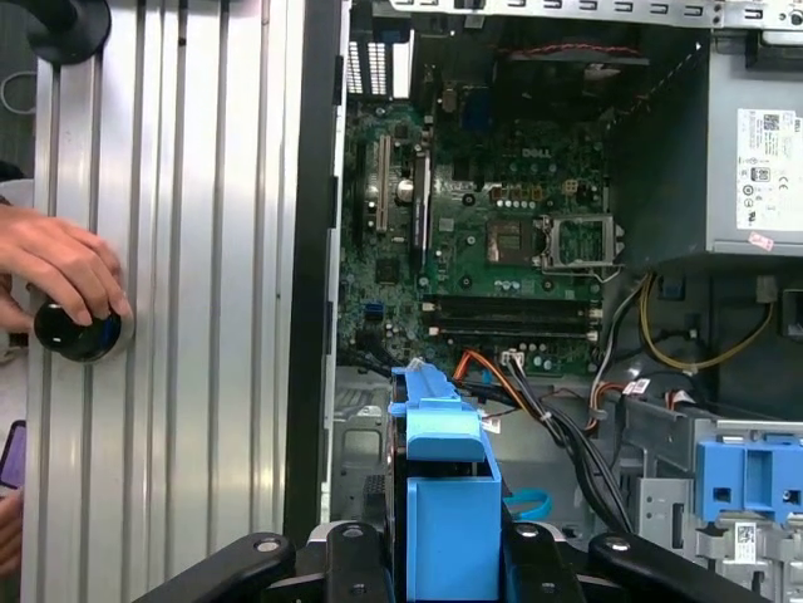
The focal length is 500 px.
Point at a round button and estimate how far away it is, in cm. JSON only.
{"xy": [82, 344], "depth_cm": 42.3}
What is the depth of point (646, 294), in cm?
43.3
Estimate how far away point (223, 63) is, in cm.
47.7
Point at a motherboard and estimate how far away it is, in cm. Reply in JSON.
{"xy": [478, 233], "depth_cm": 45.4}
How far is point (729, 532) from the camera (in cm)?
30.1
